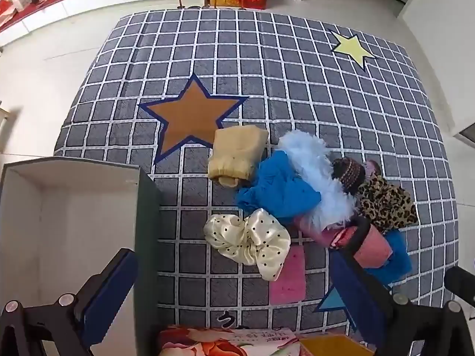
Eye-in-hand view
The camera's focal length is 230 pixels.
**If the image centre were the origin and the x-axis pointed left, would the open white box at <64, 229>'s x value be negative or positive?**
positive

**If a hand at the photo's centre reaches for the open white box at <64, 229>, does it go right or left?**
left

